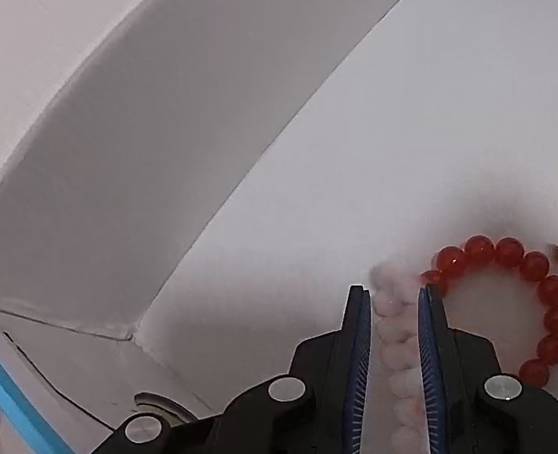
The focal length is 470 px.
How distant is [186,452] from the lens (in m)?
0.07

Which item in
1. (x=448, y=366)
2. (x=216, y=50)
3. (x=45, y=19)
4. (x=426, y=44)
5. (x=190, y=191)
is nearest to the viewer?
(x=448, y=366)

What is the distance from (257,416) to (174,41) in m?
0.12

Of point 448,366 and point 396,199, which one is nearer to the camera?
point 448,366

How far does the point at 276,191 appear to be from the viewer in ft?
0.75

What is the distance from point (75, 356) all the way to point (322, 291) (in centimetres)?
11.0

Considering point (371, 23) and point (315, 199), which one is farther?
point (371, 23)

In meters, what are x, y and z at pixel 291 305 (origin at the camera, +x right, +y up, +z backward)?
(0.005, -0.035, -0.209)

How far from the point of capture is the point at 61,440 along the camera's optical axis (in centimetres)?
9.6

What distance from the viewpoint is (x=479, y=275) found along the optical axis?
19.0 centimetres

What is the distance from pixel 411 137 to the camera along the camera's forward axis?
22.1 cm

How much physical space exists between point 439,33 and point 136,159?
0.598 feet

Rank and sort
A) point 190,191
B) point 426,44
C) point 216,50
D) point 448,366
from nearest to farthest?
point 448,366
point 216,50
point 190,191
point 426,44

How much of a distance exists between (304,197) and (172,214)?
64 mm

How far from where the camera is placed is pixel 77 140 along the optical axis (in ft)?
0.45

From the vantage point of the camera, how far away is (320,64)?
0.748 ft

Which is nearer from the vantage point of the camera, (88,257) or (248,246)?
(88,257)

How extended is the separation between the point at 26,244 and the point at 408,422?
0.529ft

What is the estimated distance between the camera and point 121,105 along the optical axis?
0.471 feet

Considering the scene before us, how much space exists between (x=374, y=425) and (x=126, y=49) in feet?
0.56

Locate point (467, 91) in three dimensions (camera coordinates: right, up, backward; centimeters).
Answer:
(9.8, 7.2, -22.3)

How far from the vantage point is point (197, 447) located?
0.250 feet

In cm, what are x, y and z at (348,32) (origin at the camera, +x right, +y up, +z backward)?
(3.4, 10.3, -23.0)
